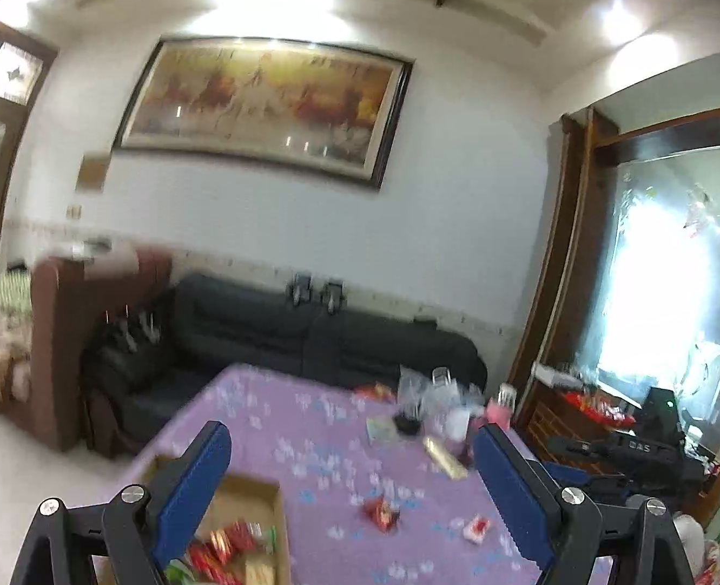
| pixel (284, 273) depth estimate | 186.4 cm |
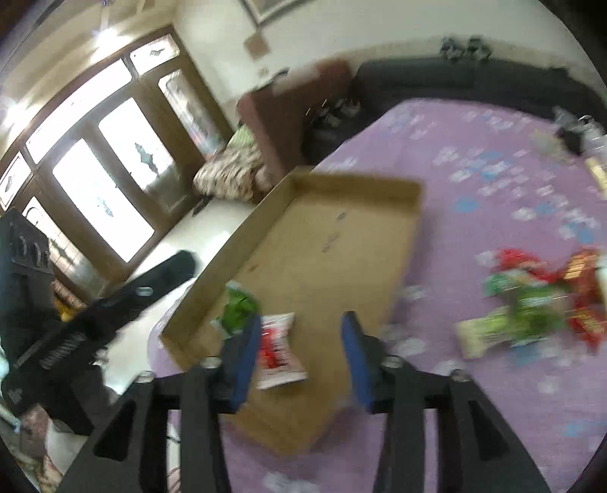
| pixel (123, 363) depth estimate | 139.4 cm |
